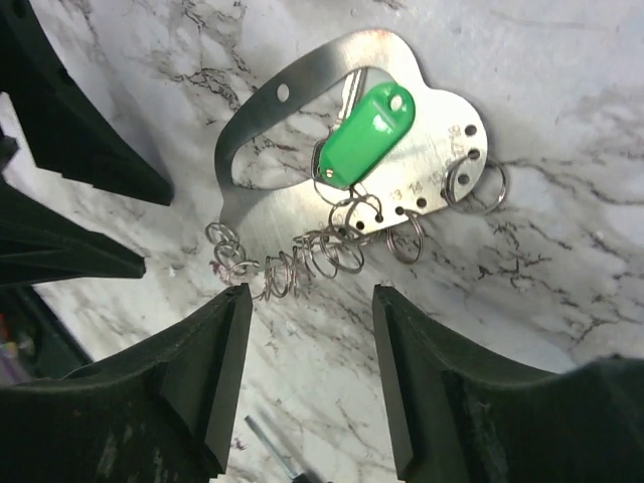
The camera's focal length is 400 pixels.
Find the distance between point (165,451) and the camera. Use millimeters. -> About 75 millimeters.
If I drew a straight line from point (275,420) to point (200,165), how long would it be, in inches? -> Looks like 6.5 inches.
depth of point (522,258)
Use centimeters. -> It's about 14.7 centimeters away.
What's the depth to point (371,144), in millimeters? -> 159 millimeters, roughly.
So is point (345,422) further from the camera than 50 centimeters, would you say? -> No
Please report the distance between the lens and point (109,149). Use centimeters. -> About 21.4 centimeters.
